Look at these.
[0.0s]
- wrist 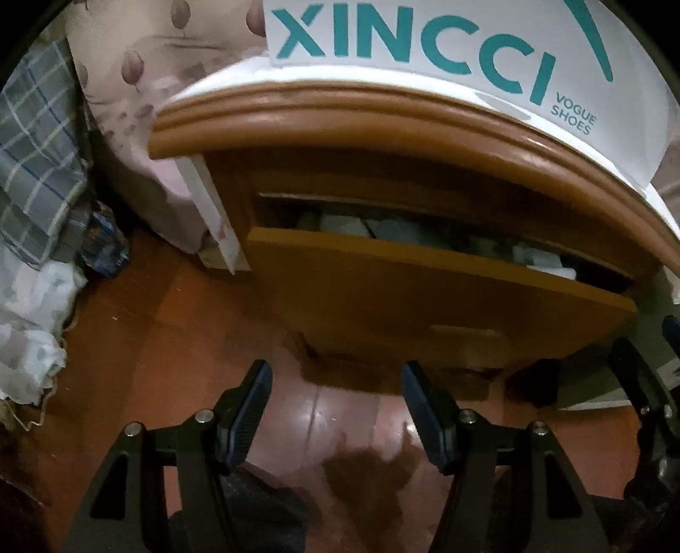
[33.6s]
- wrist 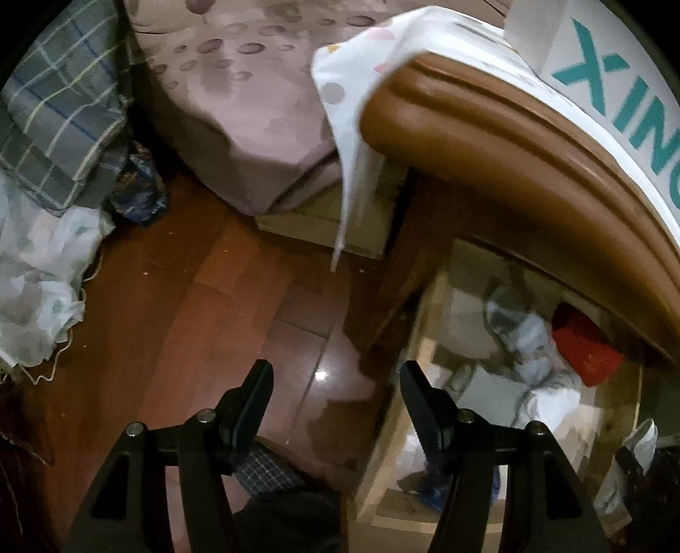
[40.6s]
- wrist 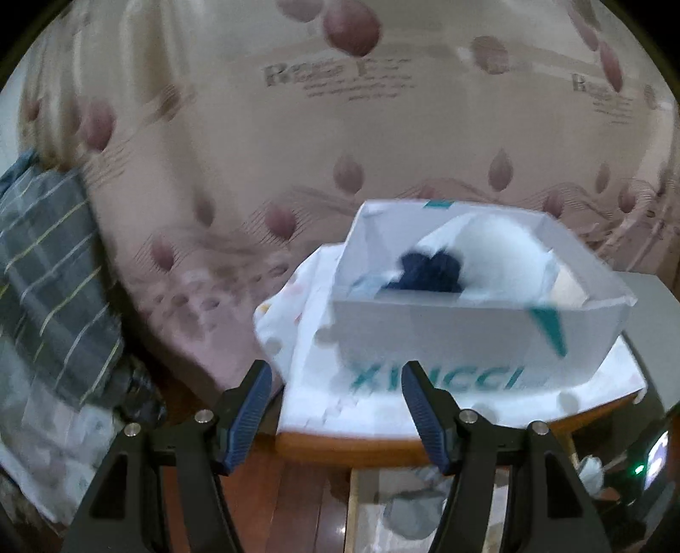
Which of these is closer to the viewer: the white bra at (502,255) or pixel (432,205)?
The white bra at (502,255).
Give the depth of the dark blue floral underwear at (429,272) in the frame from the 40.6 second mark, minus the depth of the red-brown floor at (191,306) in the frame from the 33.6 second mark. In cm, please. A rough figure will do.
-33 cm.
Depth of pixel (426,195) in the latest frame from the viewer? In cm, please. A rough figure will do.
44 cm.
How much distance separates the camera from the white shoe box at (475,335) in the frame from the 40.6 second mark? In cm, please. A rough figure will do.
17 cm.
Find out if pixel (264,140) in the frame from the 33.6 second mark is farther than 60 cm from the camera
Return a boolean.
False
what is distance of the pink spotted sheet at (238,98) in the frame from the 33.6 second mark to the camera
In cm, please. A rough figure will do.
33 cm.
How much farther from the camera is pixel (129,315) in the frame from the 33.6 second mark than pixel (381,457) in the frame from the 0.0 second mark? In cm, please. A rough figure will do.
11 cm.
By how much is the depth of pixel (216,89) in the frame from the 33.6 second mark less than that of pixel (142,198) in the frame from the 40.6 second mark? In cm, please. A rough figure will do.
9 cm.
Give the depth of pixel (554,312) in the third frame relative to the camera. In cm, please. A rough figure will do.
14 cm.
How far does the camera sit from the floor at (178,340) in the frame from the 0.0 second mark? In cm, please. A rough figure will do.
54 cm.
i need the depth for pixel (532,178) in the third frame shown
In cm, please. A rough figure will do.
37 cm.
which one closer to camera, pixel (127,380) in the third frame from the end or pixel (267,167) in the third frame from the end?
Pixel (267,167) in the third frame from the end.
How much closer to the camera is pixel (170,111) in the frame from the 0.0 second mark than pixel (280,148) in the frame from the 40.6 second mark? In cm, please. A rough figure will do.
28 cm.
